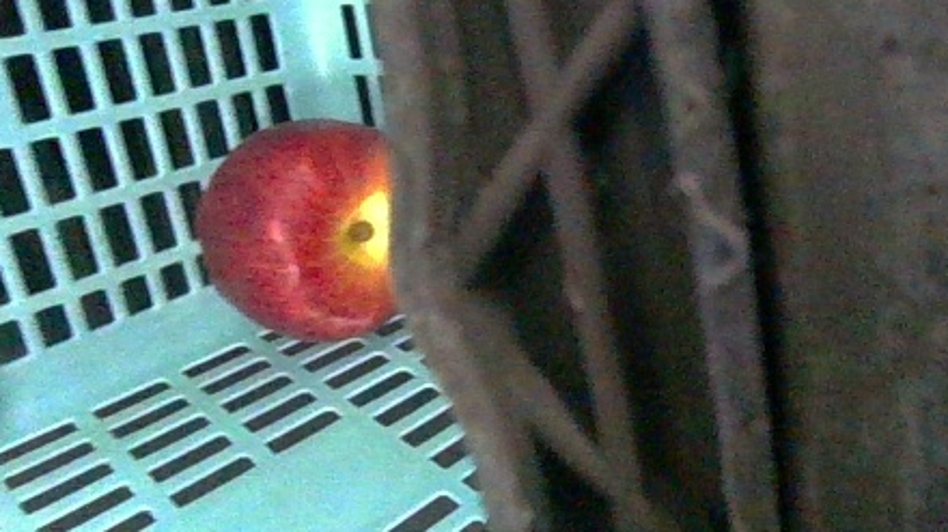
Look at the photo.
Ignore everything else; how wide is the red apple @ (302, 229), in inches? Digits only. 2.1
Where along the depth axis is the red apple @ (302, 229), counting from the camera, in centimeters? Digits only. 26.4
